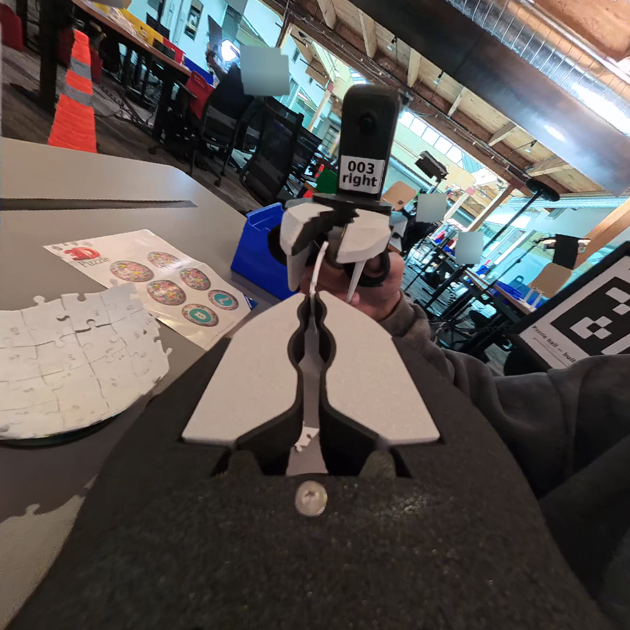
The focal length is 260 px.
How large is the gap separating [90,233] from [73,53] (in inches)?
66.40

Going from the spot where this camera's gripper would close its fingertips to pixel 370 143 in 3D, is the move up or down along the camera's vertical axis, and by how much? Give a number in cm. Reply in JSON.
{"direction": "up", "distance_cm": 13.3}

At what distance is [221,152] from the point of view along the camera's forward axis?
387.7cm

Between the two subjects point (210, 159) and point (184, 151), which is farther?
point (210, 159)

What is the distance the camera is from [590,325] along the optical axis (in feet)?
1.90

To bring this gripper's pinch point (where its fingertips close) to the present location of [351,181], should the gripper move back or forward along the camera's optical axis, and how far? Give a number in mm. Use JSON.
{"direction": "forward", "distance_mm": 105}

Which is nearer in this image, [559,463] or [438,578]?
[438,578]

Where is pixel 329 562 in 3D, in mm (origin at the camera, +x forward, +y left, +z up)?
(41, -2, -39)

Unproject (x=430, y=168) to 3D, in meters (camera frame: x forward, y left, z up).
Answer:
(2.407, -1.050, 1.337)

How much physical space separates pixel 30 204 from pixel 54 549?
0.38 meters

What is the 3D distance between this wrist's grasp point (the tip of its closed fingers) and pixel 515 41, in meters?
4.08

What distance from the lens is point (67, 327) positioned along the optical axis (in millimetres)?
215

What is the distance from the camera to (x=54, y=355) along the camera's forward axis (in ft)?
0.68

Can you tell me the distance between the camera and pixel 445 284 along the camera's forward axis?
157.46 inches

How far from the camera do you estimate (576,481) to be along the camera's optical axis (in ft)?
0.92

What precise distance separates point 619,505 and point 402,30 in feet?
15.90

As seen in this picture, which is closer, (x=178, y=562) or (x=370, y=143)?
(x=178, y=562)

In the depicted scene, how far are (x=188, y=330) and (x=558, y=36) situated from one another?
161.61 inches

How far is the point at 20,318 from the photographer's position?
193mm

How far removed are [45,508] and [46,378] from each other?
88 mm

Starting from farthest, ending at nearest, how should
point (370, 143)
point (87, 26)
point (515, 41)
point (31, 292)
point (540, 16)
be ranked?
point (87, 26) → point (515, 41) → point (540, 16) → point (31, 292) → point (370, 143)

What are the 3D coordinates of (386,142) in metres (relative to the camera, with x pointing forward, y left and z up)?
(0.217, -0.058, 0.141)

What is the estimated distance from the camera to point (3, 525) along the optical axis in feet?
0.47

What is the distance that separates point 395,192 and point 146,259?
8.405ft

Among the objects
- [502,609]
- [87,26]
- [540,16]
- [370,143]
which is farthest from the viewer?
[87,26]

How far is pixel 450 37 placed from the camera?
3.07 m

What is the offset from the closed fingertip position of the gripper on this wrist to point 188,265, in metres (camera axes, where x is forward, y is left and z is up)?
(0.261, 0.192, 0.066)
